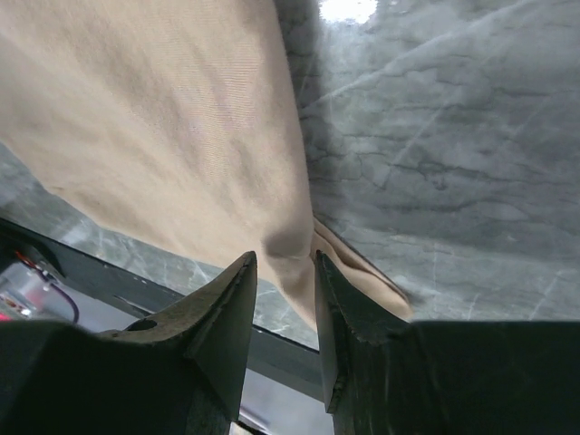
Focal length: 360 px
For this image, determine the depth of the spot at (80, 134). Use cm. roughly 18.3 cm
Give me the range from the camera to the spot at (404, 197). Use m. roughly 0.137 m
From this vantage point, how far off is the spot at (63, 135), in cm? roughly 19.0 cm
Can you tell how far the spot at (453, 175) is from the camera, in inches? roughly 4.8 in
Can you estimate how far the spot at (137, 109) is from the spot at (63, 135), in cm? roughly 8.2 cm
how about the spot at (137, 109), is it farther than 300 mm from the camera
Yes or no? no
